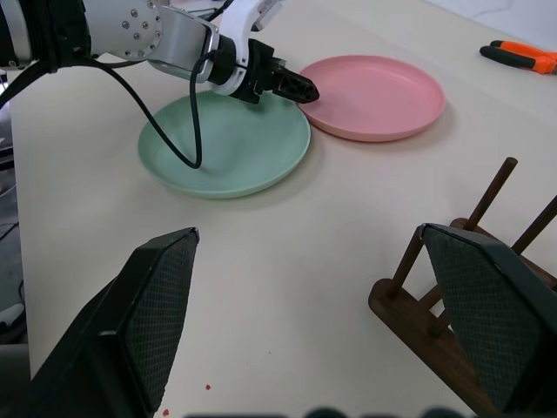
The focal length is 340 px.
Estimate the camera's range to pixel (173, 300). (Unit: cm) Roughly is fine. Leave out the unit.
8
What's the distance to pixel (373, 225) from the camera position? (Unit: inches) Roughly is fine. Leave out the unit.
13
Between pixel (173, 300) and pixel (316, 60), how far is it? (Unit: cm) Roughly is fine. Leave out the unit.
52
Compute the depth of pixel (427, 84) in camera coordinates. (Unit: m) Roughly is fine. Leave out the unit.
0.46
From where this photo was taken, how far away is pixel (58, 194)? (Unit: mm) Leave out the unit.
352
